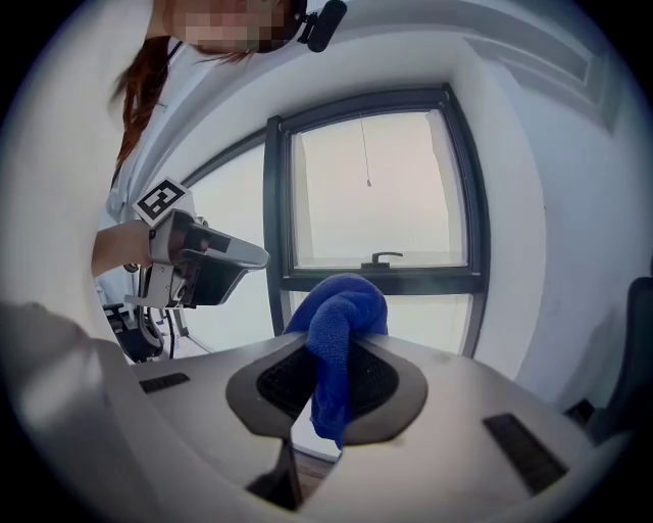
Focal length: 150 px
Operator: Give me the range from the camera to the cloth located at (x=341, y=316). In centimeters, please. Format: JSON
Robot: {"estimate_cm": 7.5}
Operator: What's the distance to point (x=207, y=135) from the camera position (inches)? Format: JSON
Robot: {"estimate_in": 23.3}
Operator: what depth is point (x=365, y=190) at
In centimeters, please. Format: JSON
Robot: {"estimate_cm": 66.0}
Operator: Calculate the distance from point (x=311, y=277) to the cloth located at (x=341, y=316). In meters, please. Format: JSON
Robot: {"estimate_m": 0.601}
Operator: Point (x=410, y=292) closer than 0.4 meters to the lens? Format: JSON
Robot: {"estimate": false}
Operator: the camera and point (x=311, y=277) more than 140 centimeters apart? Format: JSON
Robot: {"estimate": false}
